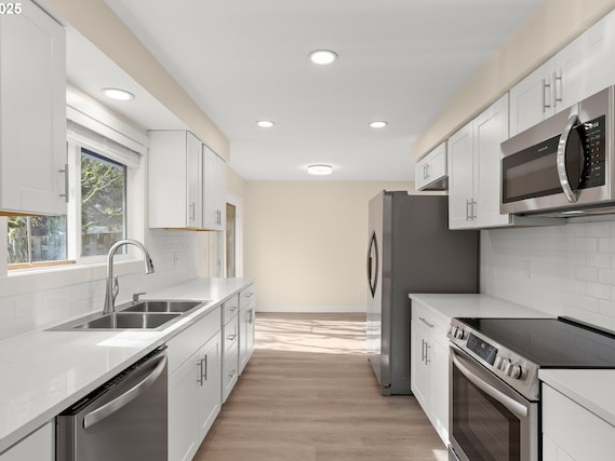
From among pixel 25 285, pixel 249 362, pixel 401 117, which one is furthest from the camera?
pixel 249 362

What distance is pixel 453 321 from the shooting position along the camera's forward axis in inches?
89.4

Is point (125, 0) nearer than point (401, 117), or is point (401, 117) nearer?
point (125, 0)

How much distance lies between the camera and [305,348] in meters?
4.97

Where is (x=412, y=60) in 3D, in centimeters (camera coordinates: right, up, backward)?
(62, 100, -253)

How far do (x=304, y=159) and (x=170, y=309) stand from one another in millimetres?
3132

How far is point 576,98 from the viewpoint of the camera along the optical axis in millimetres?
1670

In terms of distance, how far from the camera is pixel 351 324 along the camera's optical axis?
6.39 meters

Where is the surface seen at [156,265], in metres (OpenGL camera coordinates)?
(-1.21, -0.28, -3.48)

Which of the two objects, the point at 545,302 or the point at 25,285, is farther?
the point at 545,302

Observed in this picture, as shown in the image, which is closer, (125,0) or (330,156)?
(125,0)

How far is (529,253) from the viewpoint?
271 centimetres

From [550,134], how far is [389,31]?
960 mm

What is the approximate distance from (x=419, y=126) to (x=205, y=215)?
2110 mm

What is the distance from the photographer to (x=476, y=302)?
2943 mm

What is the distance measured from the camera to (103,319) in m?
2.39

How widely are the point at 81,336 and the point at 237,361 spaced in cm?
193

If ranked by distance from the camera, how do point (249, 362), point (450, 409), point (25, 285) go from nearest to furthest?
1. point (25, 285)
2. point (450, 409)
3. point (249, 362)

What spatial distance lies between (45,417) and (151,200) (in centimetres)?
244

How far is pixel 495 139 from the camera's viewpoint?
244 centimetres

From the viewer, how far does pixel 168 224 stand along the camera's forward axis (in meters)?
3.35

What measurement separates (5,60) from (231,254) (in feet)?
18.7

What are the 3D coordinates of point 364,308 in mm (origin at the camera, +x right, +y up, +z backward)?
(999, -1354, -7455)
